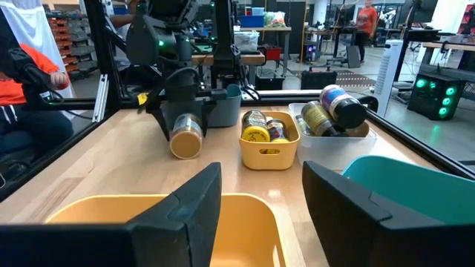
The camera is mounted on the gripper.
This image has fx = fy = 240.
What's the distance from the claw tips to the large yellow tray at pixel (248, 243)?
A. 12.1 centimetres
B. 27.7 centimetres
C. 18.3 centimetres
C
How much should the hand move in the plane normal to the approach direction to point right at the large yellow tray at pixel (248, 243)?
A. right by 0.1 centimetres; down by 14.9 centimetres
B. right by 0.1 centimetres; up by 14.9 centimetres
A
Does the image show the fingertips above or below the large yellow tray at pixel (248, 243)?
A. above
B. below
A
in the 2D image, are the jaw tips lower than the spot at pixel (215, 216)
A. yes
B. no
B
